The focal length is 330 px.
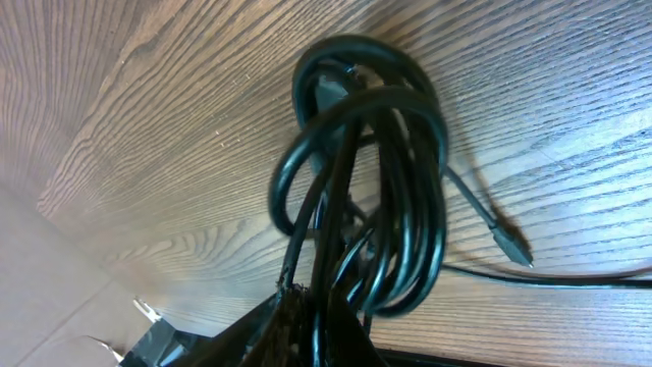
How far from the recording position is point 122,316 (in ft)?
2.55

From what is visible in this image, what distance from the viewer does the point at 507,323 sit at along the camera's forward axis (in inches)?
9.37

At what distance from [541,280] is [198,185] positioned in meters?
0.28

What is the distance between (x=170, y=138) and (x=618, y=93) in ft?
0.95

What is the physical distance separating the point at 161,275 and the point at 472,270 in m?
0.54

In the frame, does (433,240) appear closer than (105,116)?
Yes

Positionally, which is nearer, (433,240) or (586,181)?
(433,240)

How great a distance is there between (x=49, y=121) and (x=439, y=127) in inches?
17.28

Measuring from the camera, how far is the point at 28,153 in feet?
1.59

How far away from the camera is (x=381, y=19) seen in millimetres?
145

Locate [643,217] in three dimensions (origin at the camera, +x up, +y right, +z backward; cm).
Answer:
(-1.6, 14.5, -14.8)

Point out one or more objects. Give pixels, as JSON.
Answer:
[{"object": "cables", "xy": [418, 224]}]

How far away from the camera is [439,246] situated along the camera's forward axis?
0.403 feet

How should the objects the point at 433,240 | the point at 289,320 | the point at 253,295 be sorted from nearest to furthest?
the point at 289,320 → the point at 433,240 → the point at 253,295

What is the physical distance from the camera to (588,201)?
0.508 feet

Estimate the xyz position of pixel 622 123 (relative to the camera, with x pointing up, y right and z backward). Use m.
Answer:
(0.023, 0.118, -0.129)

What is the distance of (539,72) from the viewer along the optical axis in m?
0.13

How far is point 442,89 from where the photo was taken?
0.15 meters
